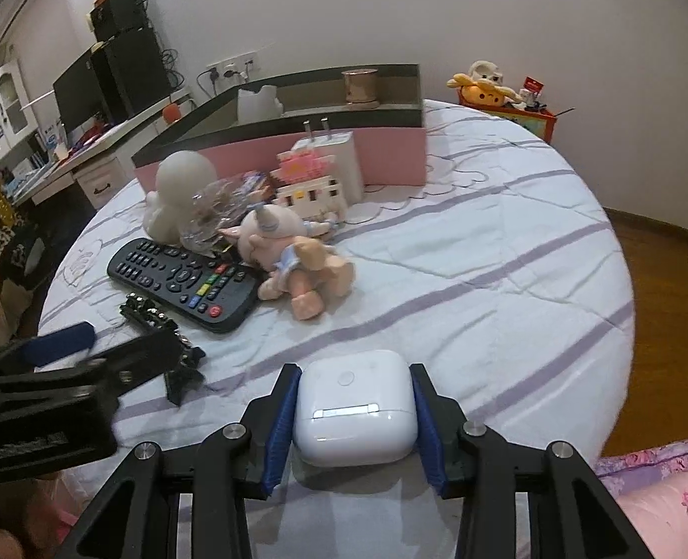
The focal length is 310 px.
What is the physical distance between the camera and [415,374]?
0.337 ft

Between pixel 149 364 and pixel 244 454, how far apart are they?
59mm

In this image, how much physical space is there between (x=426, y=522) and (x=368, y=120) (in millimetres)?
221

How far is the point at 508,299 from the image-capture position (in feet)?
0.451

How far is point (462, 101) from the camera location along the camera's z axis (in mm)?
841

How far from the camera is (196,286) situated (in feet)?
0.545

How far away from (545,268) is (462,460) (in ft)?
0.421

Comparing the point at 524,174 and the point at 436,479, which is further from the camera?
the point at 524,174

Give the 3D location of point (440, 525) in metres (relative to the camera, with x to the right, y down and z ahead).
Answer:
(0.033, 0.085, 0.077)

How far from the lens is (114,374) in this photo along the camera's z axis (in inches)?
3.14

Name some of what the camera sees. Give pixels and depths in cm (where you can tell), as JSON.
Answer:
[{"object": "pink pillow", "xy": [682, 498]}, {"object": "white earbud case", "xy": [354, 405], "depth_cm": 9.0}]

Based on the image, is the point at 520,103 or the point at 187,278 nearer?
the point at 187,278

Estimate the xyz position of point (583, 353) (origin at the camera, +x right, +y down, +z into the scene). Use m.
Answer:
(0.112, 0.033, 0.109)

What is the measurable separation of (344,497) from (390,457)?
0.089ft

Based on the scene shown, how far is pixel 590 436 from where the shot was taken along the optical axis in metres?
0.084

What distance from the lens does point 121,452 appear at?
106 millimetres

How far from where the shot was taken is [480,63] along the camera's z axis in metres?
0.715

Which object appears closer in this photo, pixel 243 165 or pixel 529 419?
pixel 529 419
